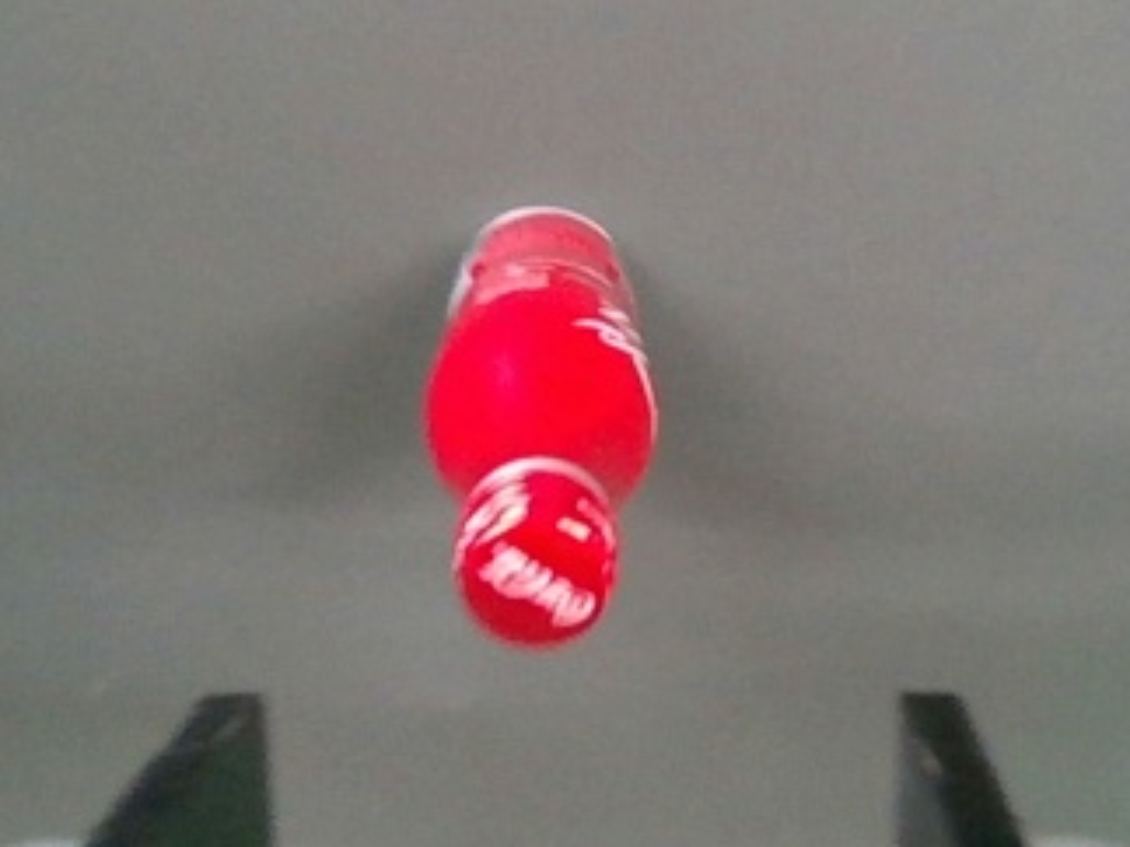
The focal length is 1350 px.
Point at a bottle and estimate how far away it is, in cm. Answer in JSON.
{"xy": [544, 400], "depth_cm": 27.5}
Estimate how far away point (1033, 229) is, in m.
0.417
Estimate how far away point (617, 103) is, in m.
0.397
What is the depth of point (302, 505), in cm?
41.7
